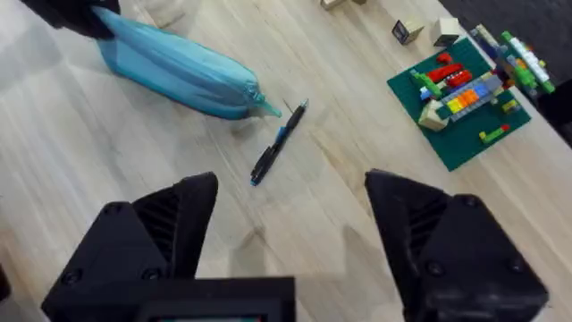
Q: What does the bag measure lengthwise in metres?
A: 0.229
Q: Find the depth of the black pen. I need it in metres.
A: 0.441
